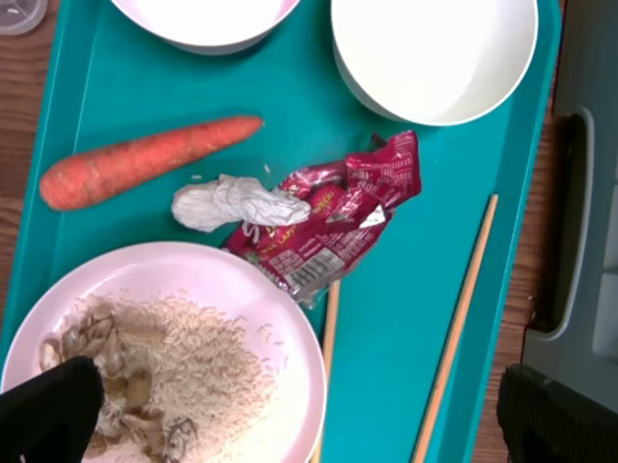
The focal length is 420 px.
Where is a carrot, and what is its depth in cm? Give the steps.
Pixel: (92, 175)
Endpoints: (40, 192), (257, 130)
Span in pixels = √((257 − 40)² + (192 − 130)²) = 226 px
Actual span ≈ 12.5 cm
Distance = focal length × actual span ÷ span in pixels = 420 × 12.5 ÷ 226 = 23.2 cm
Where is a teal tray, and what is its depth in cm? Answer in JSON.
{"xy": [133, 89], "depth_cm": 25.1}
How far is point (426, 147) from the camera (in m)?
0.279
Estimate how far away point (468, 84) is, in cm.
25.1
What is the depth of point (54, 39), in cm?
23.1
